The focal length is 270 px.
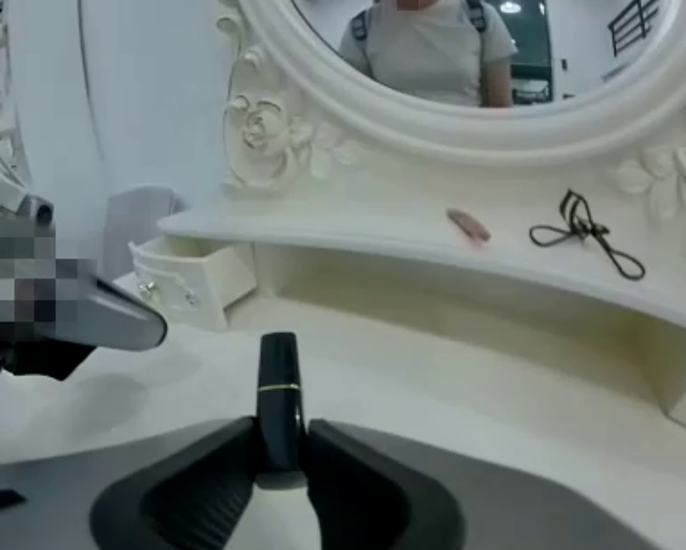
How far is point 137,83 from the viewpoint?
17.86 inches

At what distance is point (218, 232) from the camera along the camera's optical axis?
24.3cm

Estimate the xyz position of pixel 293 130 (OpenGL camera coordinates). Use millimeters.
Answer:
(-55, 177, -304)

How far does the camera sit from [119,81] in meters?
0.480

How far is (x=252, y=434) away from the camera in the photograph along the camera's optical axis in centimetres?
9.3

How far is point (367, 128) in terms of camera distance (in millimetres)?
260

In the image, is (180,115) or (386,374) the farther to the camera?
(180,115)

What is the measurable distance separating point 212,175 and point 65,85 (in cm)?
75.5

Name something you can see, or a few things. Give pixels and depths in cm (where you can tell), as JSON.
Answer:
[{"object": "pink stick", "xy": [467, 223], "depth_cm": 20.2}, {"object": "black lipstick tube", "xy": [279, 398], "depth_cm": 10.8}, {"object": "black looped cord", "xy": [589, 234]}]

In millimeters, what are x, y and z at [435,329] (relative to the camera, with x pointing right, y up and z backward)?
(84, -49, -243)

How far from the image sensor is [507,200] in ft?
0.770

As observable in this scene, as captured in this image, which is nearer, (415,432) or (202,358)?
(415,432)

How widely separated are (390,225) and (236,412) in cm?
18.5

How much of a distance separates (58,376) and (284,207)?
0.908 ft

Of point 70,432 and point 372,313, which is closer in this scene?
point 70,432

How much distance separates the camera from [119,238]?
0.642 meters

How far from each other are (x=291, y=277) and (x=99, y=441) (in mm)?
247

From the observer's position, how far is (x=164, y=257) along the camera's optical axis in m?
0.221
